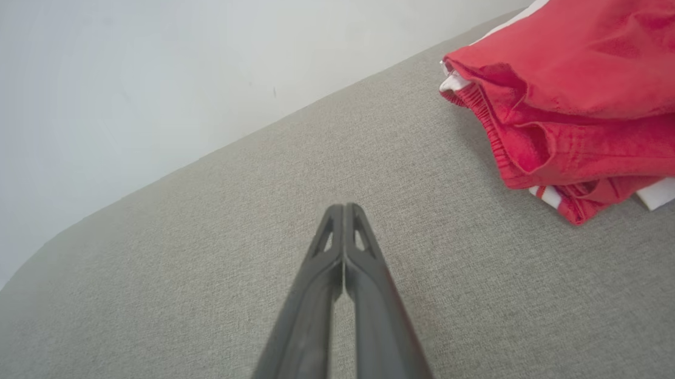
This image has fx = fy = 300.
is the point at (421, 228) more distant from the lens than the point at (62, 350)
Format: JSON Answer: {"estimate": false}
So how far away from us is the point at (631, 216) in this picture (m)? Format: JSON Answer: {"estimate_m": 0.145}
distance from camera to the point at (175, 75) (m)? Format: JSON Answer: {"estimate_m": 0.595}
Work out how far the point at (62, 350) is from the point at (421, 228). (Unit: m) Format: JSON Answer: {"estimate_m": 0.350}
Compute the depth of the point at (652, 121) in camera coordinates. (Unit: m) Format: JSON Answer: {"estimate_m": 0.124}
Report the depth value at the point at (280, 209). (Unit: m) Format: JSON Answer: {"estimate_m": 0.271}
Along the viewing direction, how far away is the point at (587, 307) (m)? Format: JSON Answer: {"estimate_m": 0.130}
